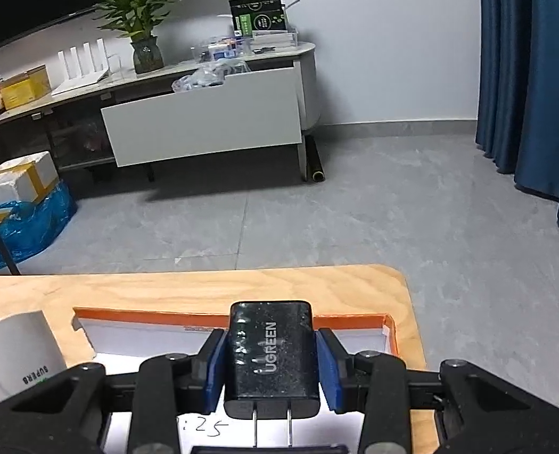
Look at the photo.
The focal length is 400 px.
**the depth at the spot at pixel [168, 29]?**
I'd say 144.6 cm.

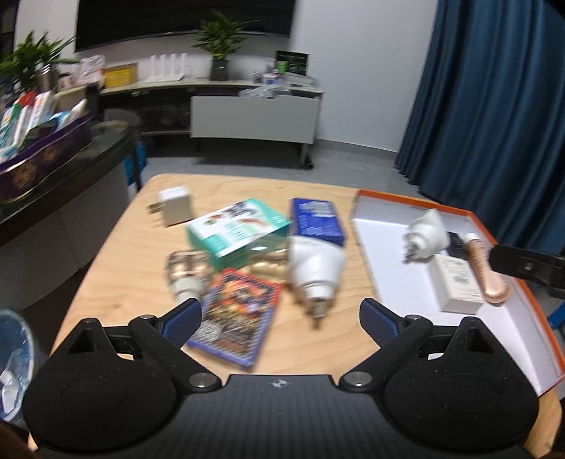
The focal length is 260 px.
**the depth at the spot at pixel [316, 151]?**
I'd say 173.9 cm.

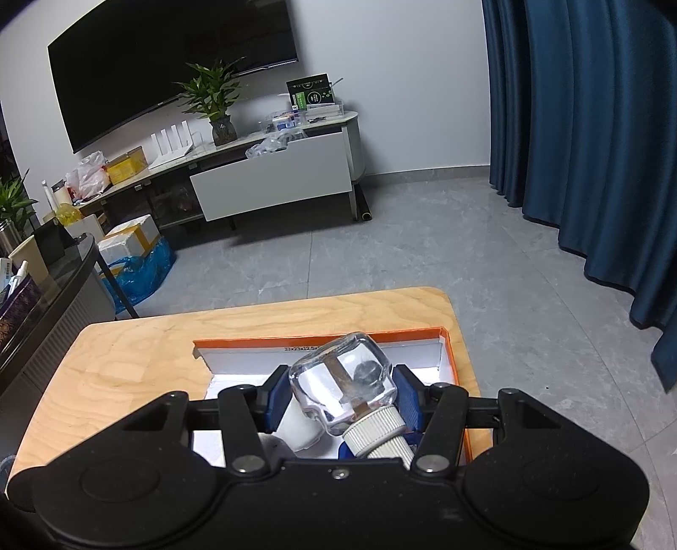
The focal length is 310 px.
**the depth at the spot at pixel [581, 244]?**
I'd say 92.6 cm.

